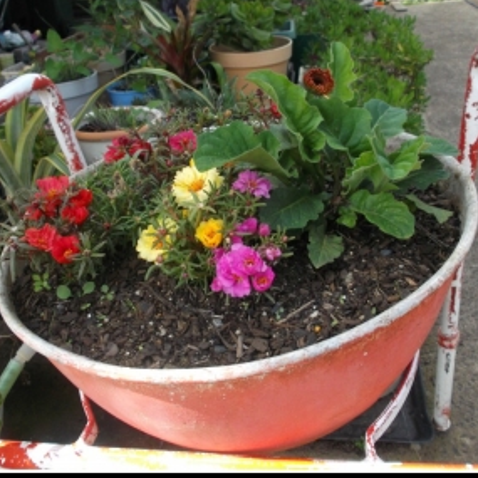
The distance between the camera and the small plant pot at pixel [106, 138] comes out to 2.0 m.
The distance between the camera and the surface at [275, 396] comes out to 1.2 m.
The distance between the camera and the surface at [242, 348] comes out to 1.2 m.
The distance between the camera and the surface at [228, 321] comes out to 1.3 m.
